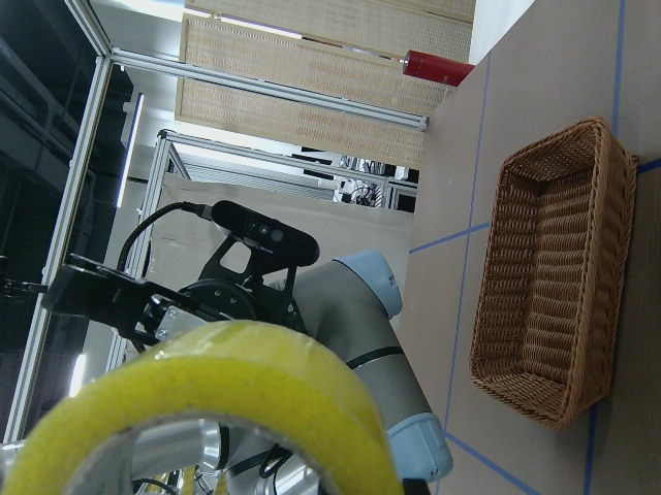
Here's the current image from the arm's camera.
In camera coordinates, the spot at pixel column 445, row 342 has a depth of 99 cm.
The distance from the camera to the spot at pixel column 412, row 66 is 119 cm.
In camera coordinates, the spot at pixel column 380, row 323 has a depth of 42 cm.
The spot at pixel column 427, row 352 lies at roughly 108 cm from the camera.
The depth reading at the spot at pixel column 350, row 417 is 10 cm.
